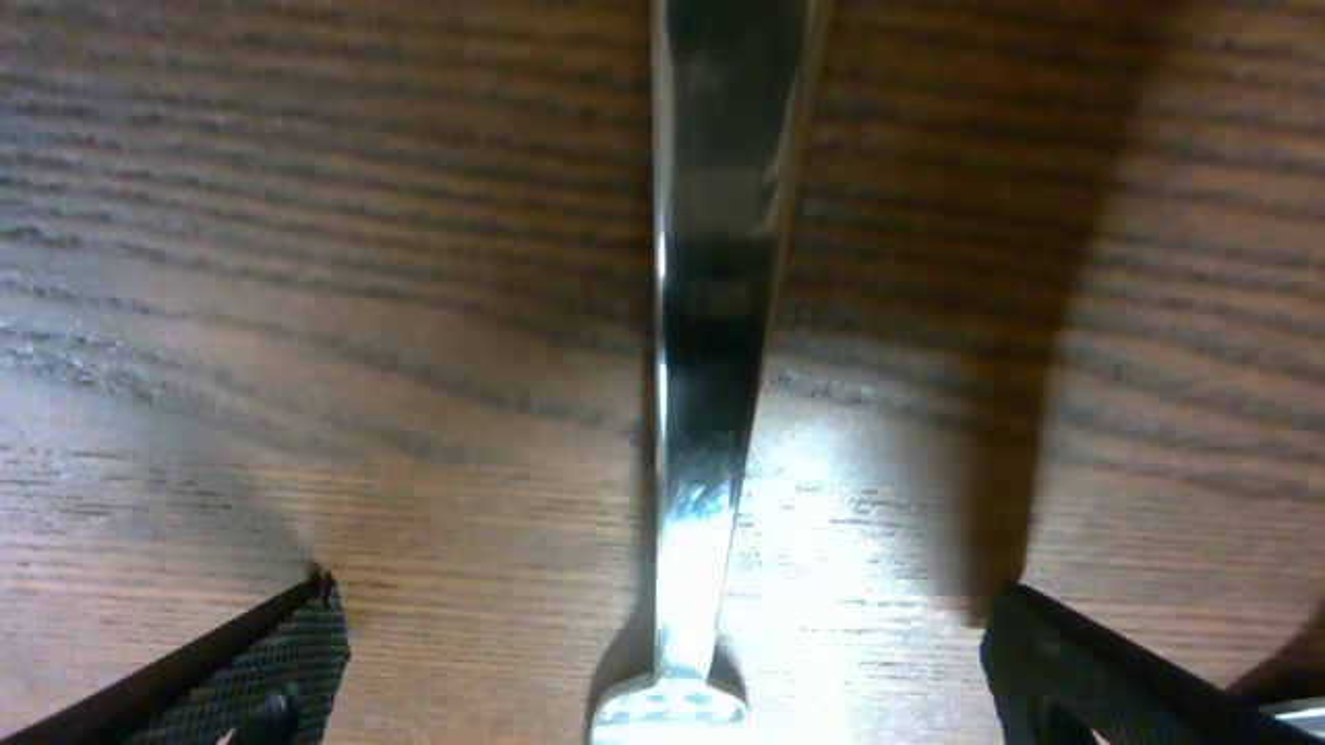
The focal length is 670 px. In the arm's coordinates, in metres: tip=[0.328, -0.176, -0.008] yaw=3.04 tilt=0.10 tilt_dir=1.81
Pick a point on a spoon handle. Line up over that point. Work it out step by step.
Spoon handle: at (709, 311)
Spot straight below the gripper: (655, 616)
Offset right in the image ≈ 0.005 m
Offset up in the image ≈ 0.048 m
Image right, in the arm's axes = (cos(yaw), sin(yaw)) = (cos(3.04), sin(3.04)) = (-0.995, 0.101)
Image up, in the arm's axes = (-sin(yaw), cos(yaw)) = (-0.101, -0.995)
Move = offset right × image right + offset up × image up = 0.005 × (-0.995, 0.101) + 0.048 × (-0.101, -0.995) = (-0.010, -0.047) m
Goal = tip + move = (0.328, -0.176) + (-0.010, -0.047) = (0.318, -0.223) m
Length of the move = √((-0.010)² + (-0.047)²) = 0.048 m
Already lined up (within 0.02 m)? 0.048 ≥ 0.02, so no
